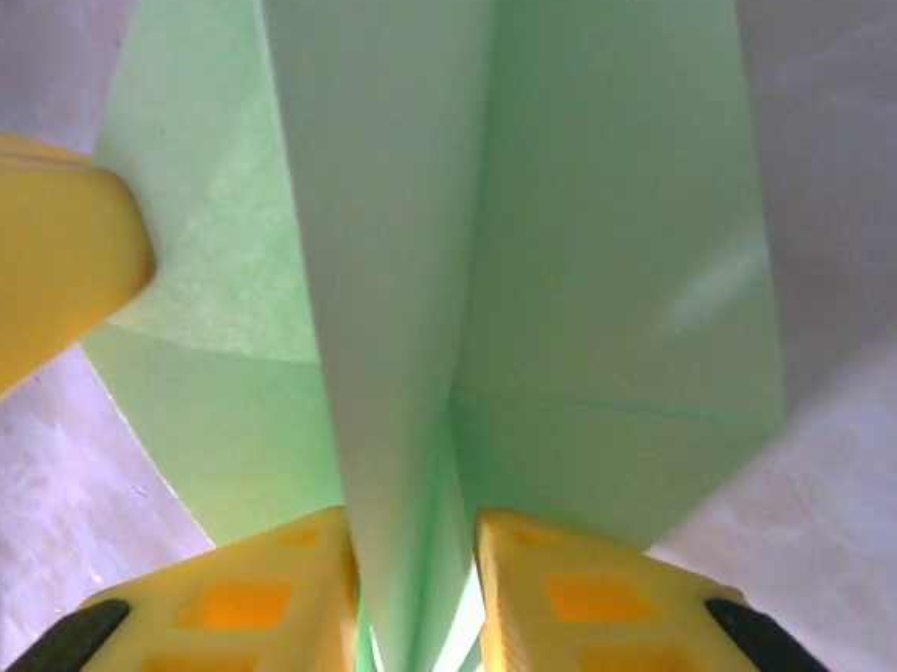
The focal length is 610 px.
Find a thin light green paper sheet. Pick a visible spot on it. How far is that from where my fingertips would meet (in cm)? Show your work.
Where the fingertips would meet: pixel (418, 536), depth ≈ 9.3 cm
Thin light green paper sheet: pixel (478, 129), depth ≈ 8.2 cm
Ahead = object depth − fingertip depth = 8.2 − 9.3 = -1.1 cm
Right of the fingertips ≈ 0.8 cm
Down from the fingertips ≈ -5.9 cm
Distance = √(ahead² + right² + down²) = √((-1.1)² + 0.8² + (-5.9)²) = 6.1 cm
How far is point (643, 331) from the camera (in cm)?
8.5
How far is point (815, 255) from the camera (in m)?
0.075
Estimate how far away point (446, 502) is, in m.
0.096
